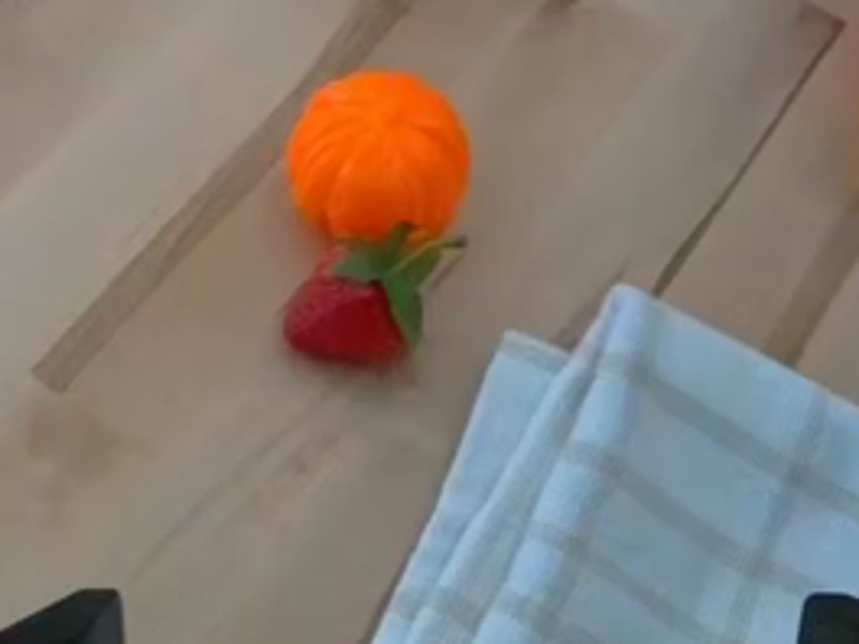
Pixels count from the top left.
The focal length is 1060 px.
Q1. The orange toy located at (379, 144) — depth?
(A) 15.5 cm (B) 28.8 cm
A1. (B) 28.8 cm

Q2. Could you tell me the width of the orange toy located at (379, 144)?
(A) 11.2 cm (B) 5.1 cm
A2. (B) 5.1 cm

